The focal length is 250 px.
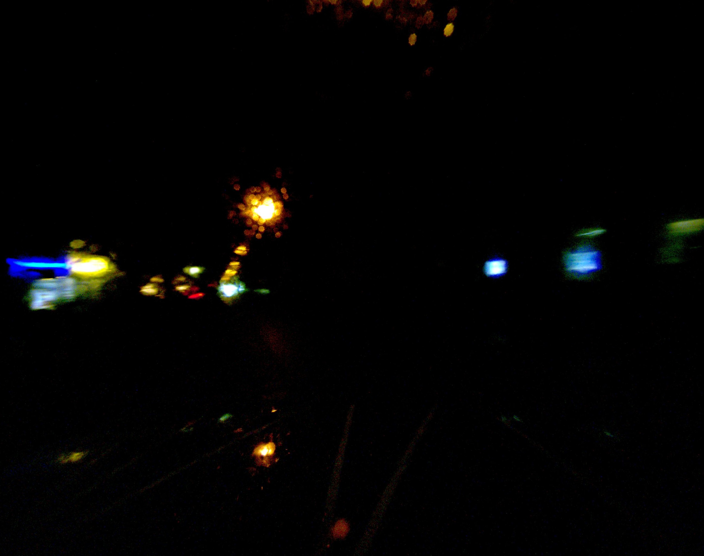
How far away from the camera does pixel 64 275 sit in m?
9.41

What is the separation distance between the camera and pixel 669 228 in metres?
7.44

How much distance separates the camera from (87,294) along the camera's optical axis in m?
9.93

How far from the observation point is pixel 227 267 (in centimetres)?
7311

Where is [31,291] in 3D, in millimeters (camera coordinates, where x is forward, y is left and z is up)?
(5997, 7815, -255)

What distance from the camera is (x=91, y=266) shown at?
32.1ft

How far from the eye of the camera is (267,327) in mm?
9551

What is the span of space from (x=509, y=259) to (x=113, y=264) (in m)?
16.1

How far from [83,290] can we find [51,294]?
86 centimetres

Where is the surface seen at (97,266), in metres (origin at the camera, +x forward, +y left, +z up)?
(9.87, 10.19, 0.56)

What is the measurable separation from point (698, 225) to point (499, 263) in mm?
5737

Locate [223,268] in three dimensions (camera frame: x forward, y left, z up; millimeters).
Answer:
(67135, 35176, 3288)

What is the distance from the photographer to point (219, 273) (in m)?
65.9

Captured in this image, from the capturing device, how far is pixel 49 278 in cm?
921

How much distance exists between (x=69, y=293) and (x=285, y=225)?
40.0 metres

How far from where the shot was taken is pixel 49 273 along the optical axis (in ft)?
30.5

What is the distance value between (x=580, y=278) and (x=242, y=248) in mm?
48684

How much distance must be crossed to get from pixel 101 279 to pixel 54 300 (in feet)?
4.86
